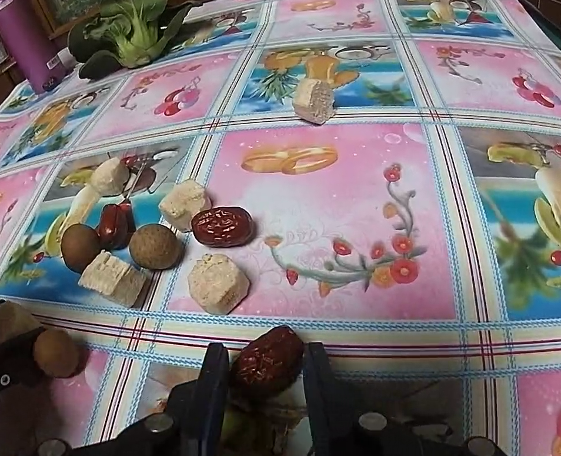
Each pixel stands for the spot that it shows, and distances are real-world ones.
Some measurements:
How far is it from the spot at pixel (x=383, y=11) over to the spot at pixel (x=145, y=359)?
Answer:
Approximately 0.402 m.
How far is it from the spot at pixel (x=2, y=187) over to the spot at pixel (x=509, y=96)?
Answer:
Approximately 0.432 m.
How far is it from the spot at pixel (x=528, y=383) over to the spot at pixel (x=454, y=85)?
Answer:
Approximately 0.206 m.
